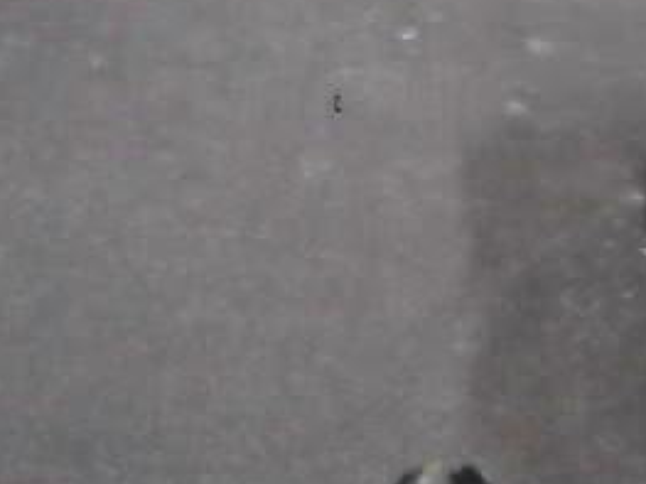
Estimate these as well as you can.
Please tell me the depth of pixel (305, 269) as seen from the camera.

About 359 mm

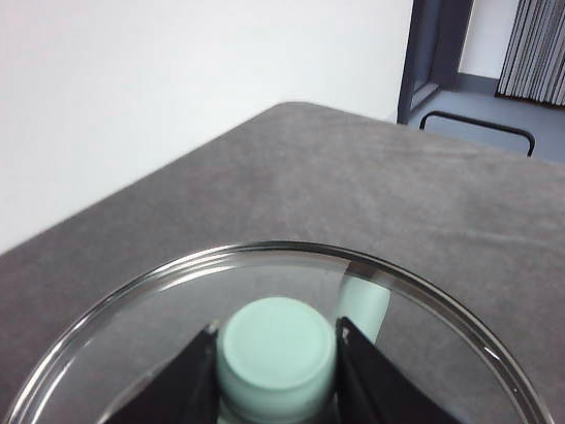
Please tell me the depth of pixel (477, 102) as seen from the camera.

About 2989 mm

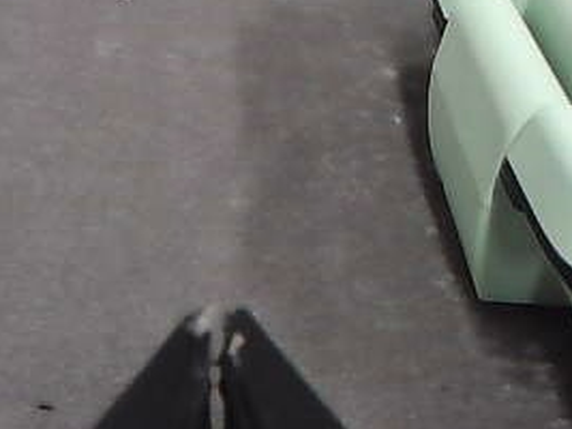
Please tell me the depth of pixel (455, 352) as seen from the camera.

About 294 mm

